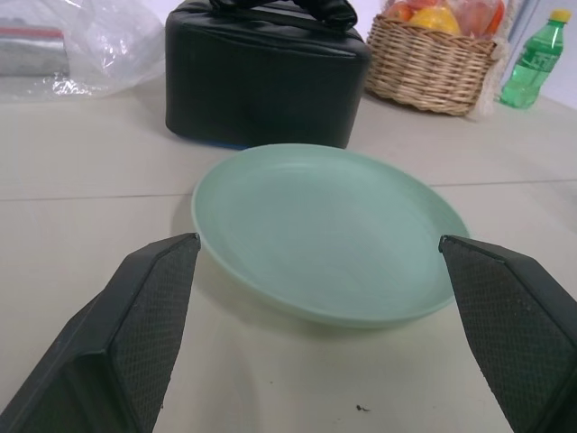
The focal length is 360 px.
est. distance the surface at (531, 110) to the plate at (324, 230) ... 0.62 m
